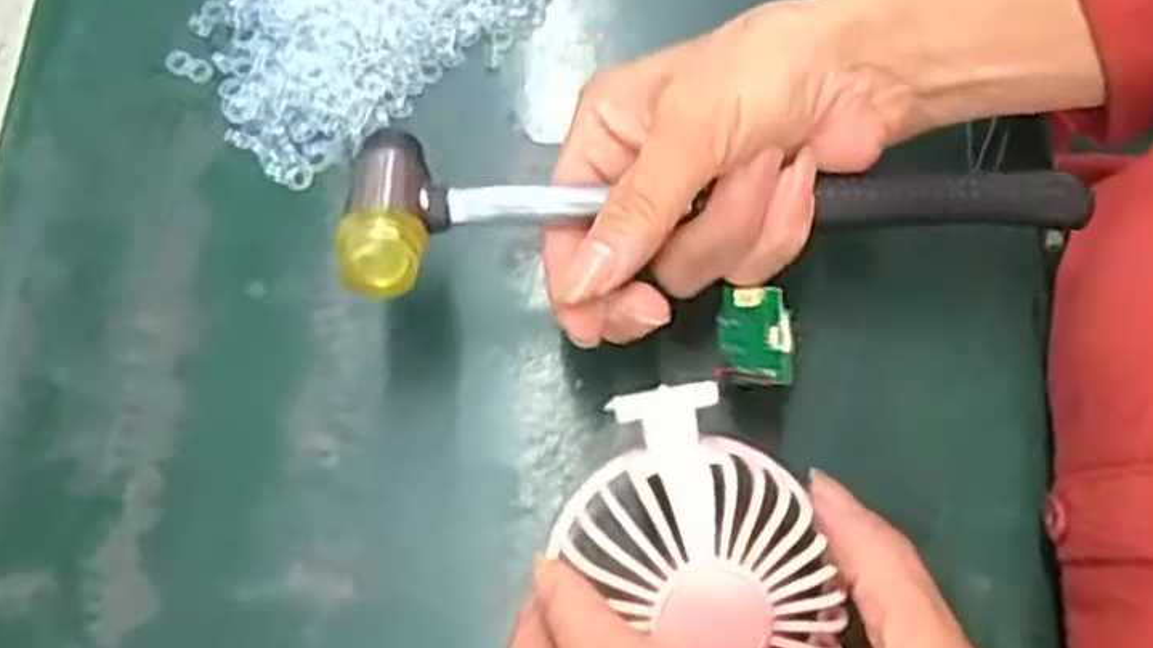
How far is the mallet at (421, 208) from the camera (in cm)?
31.2
